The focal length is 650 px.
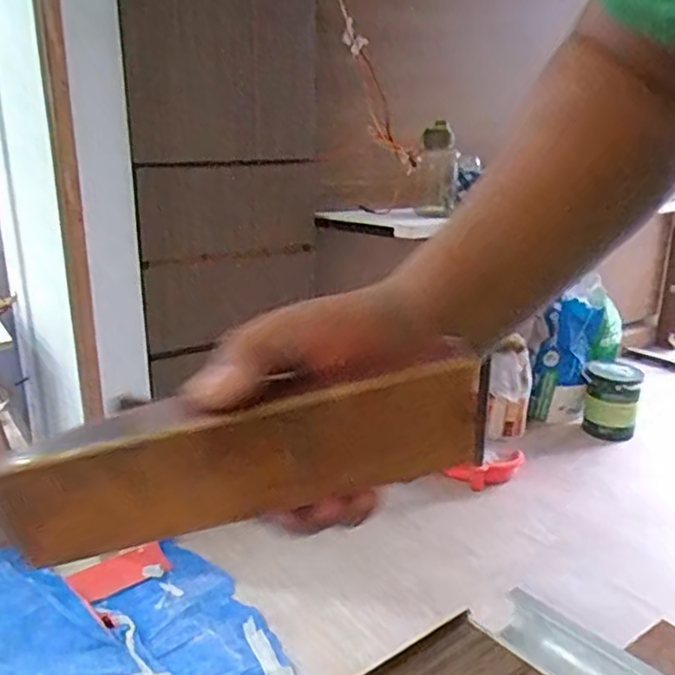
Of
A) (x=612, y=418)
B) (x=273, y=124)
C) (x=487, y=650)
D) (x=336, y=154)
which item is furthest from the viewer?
(x=612, y=418)

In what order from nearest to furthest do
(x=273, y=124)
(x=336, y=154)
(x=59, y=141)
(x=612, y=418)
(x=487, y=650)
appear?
(x=487, y=650) < (x=59, y=141) < (x=273, y=124) < (x=336, y=154) < (x=612, y=418)

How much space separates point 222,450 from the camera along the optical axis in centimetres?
25.0

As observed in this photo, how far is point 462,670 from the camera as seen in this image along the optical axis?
262 mm

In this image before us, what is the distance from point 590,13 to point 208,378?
1.009ft

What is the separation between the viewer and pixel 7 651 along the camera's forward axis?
123.3 cm

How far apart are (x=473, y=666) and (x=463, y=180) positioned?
160.9cm

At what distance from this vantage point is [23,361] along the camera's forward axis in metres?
1.874

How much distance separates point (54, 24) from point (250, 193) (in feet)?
1.704

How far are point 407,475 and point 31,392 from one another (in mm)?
1946

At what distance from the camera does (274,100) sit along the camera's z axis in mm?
1389

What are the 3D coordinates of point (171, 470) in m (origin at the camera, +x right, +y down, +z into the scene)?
(-0.064, 0.051, 0.248)

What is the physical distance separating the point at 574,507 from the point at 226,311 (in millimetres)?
1416

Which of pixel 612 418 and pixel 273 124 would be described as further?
pixel 612 418

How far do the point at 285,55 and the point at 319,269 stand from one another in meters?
0.584

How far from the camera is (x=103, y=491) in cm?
24.6

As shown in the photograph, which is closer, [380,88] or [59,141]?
[59,141]

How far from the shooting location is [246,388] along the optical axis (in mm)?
255

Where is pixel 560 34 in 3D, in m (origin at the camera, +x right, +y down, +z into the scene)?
(0.663, -0.908, 1.980)

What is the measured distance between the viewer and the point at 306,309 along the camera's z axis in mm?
280

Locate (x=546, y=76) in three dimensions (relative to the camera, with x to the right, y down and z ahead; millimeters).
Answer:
(121, -151, 383)

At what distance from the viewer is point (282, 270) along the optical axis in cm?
169.6
